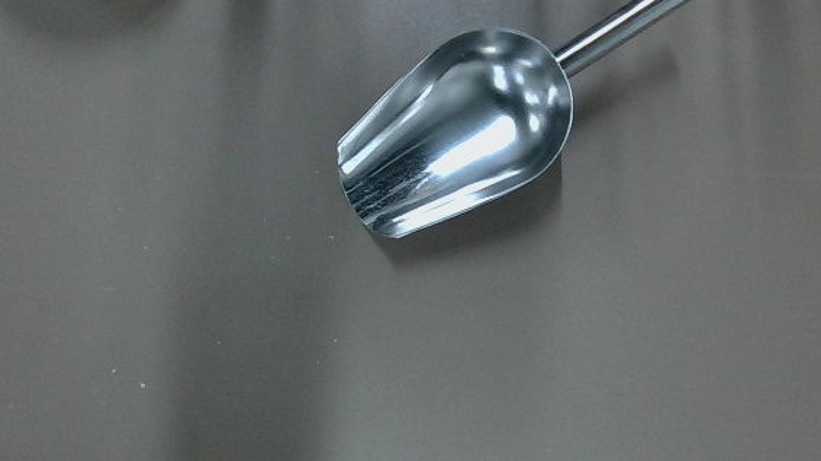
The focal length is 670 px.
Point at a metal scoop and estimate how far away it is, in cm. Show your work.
Location: (476, 121)
Endpoints: (344, 188), (651, 24)
Span in the image = sqrt((651 - 344)**2 + (188 - 24)**2) = 348 px
Real span ~ 20.3 cm
Depth = focal length * real span / span in the image = 670 * 20.3 / 348 = 39.1 cm
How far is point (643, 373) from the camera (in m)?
0.403
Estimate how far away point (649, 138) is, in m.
0.424
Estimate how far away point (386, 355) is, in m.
0.404
